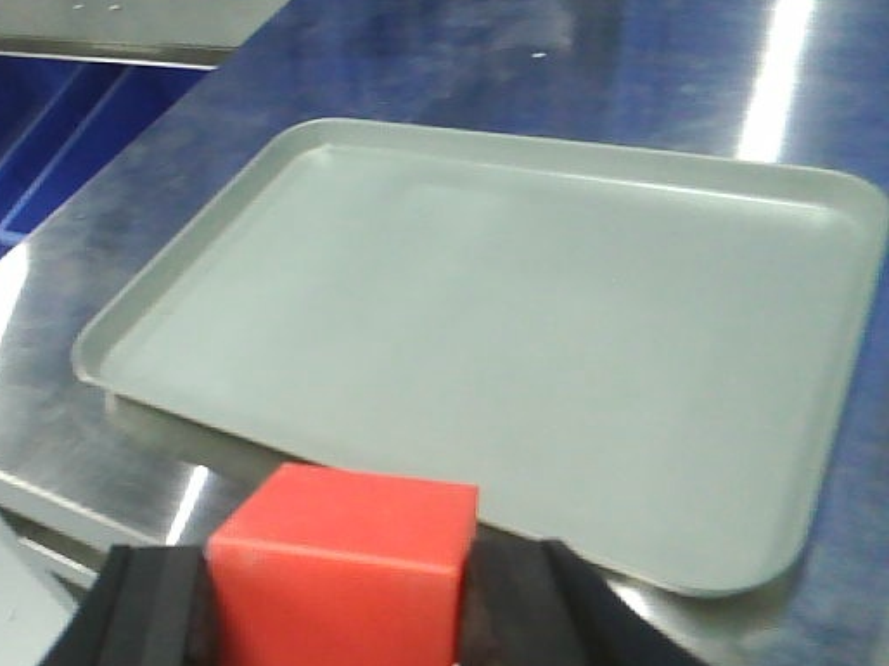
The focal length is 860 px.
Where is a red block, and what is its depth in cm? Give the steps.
Location: (339, 627)
Edge pixels: (218, 617), (457, 642)
Apparent span = √((457 - 218)² + (642 - 617)²) = 240 px
Real span ≈ 3.0 cm
Depth = focal length · real span / apparent span = 860 · 3.0 / 240 = 10.8 cm
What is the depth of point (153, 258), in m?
0.463
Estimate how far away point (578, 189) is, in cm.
43.0
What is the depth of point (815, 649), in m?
0.264
